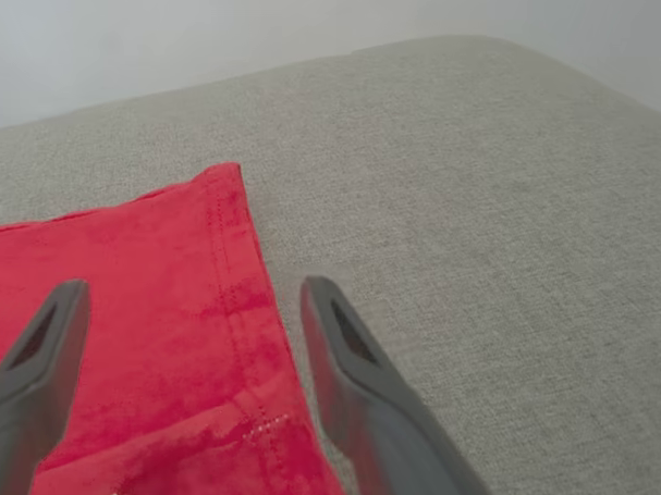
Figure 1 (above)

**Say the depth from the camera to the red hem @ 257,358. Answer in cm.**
About 16.9cm.

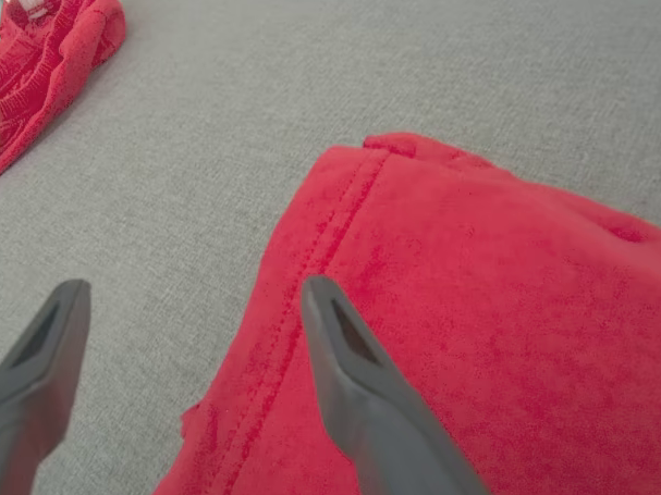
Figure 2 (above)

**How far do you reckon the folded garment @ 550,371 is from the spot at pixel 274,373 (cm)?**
About 5.6cm.

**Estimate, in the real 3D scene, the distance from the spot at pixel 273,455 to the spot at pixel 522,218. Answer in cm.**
About 7.6cm.

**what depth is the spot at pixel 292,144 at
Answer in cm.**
About 22.4cm.

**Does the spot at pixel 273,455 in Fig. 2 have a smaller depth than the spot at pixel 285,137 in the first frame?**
Yes.

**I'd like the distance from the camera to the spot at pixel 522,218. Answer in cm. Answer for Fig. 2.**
About 13.0cm.

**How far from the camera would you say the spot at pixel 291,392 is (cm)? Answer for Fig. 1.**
About 15.8cm.

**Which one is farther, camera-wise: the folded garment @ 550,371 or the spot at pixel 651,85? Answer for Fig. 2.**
The spot at pixel 651,85.

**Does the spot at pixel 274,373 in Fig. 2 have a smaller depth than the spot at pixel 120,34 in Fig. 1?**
Yes.

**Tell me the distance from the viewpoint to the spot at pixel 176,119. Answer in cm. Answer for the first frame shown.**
About 30.1cm.

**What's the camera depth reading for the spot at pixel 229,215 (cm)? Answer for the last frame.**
About 20.8cm.

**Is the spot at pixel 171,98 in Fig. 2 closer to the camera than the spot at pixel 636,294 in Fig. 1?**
No.

